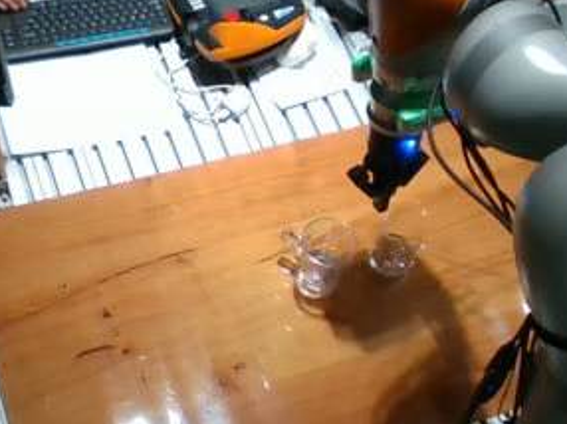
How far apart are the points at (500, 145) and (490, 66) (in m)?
0.080
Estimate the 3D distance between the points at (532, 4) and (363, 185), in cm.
40.0
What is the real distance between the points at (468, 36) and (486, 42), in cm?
2.6
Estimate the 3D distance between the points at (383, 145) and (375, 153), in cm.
2.2
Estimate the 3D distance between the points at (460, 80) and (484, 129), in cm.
6.1
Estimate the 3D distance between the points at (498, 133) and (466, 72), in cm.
7.3
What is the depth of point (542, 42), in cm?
87.6
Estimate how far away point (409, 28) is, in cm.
104.6
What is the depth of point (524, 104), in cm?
87.3
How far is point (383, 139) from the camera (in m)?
1.212
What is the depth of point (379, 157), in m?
1.246
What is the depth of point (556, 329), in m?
0.847
